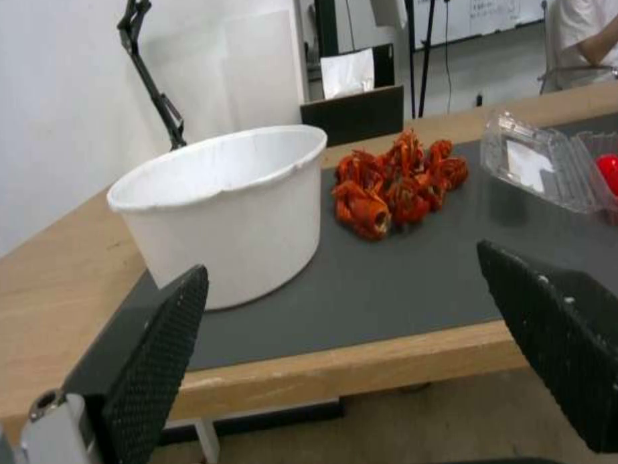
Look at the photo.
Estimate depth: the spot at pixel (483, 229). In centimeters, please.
Its depth is about 34.0 centimeters.
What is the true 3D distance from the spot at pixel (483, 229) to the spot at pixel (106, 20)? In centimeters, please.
It comes to 78.3 centimeters.
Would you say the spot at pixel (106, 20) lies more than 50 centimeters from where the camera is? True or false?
true
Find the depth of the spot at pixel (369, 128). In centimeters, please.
Around 73.7 centimeters.
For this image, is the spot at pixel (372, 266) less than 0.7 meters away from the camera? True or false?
true
